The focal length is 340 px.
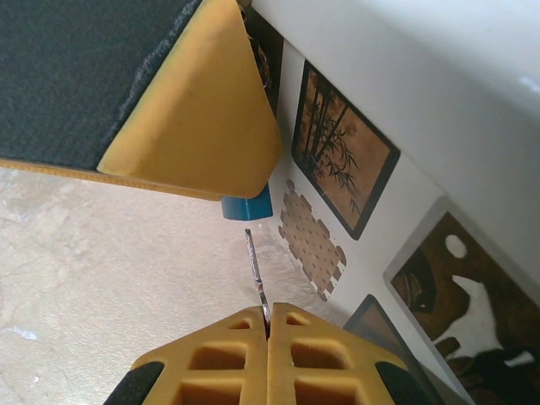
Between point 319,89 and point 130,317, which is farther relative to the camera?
point 130,317

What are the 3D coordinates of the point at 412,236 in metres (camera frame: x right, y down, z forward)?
(0.023, 0.005, 0.054)

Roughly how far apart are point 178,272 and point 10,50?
0.130 meters

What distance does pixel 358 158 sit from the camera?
0.197 feet

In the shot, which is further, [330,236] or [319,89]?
[330,236]

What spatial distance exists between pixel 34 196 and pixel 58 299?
2.82 inches

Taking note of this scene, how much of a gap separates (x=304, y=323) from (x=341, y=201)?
0.103ft

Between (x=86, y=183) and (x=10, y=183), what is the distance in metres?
0.053

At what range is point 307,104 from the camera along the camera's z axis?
0.070m

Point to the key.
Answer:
(253, 258)

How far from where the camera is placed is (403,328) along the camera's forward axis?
0.069 m

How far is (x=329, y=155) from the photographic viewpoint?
0.069 m

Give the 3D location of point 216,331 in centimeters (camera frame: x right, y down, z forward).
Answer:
(-1.2, 2.9, 7.7)

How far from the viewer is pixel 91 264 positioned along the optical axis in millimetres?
170

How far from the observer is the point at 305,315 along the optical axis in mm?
85

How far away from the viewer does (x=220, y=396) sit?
6.1 centimetres

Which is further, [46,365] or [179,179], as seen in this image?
[46,365]

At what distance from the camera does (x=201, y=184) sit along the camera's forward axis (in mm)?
64
